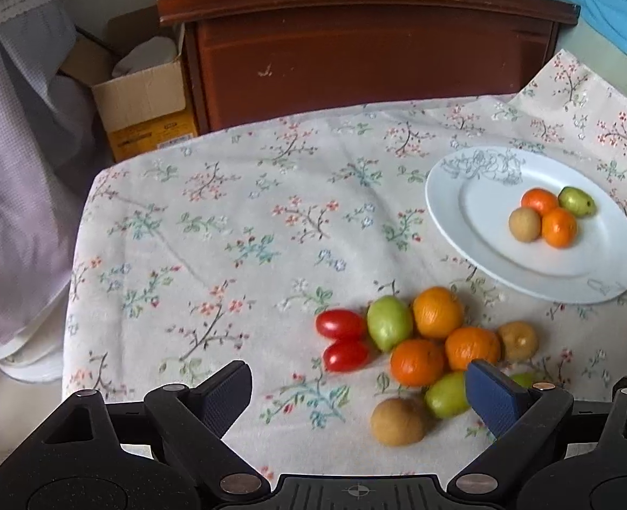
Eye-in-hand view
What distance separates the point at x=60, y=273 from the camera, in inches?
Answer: 19.4
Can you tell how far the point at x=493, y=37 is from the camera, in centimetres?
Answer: 39.9
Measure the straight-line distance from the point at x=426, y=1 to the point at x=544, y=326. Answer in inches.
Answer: 12.9
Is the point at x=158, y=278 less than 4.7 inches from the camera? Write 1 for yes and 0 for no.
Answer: 0
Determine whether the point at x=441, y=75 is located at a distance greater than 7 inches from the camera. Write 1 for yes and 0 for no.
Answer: 1
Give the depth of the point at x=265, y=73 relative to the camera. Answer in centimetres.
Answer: 38.1
